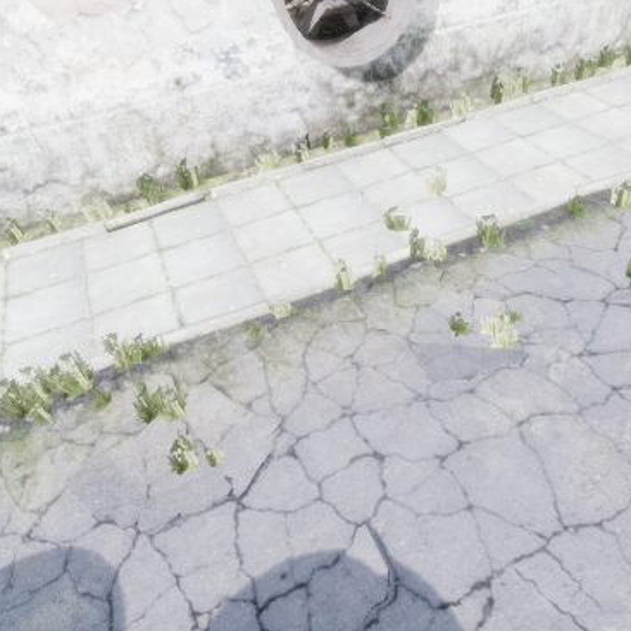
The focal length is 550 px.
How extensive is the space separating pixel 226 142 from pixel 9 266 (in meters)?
3.64

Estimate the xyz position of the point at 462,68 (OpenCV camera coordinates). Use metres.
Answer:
(2.67, -4.36, 9.88)

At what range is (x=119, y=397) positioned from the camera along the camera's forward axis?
602 cm

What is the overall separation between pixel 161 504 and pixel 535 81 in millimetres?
9998

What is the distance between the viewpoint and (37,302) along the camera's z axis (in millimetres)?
7706

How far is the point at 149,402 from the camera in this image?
5595 mm

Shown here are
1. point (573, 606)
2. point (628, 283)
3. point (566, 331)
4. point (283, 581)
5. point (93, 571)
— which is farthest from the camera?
point (628, 283)

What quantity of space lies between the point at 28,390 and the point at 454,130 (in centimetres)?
745

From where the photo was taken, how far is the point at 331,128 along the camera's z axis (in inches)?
385

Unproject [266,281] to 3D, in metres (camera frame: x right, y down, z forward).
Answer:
(-0.57, -0.40, 7.20)

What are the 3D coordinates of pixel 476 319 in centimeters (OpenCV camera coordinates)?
(182, 6, 598)

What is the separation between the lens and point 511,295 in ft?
20.3

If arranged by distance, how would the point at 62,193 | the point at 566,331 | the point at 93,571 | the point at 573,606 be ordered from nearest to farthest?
the point at 573,606 < the point at 93,571 < the point at 566,331 < the point at 62,193

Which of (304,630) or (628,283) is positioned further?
(628,283)

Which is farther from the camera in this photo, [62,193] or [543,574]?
[62,193]

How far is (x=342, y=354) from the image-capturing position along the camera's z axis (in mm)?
5966

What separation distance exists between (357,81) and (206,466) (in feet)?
22.9

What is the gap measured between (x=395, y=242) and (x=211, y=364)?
2.91 meters

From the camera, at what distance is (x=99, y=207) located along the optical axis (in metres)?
8.82

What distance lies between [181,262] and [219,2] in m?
3.66

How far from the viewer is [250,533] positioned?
180 inches

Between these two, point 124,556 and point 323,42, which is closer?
point 124,556

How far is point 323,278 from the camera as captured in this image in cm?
681
